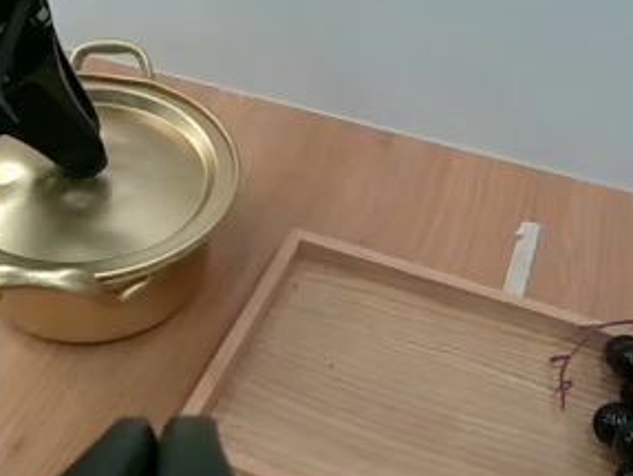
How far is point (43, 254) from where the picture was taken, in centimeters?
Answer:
It's roughly 41.0cm from the lens.
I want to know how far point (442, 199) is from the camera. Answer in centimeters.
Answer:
Point (442, 199) sits about 56.7cm away.
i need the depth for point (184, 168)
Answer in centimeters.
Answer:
Depth: 46.6cm.
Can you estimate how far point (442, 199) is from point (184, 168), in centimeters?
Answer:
Just about 18.5cm.
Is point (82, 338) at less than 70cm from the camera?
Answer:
Yes
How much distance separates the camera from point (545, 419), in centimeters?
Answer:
Somewhere near 43.4cm.
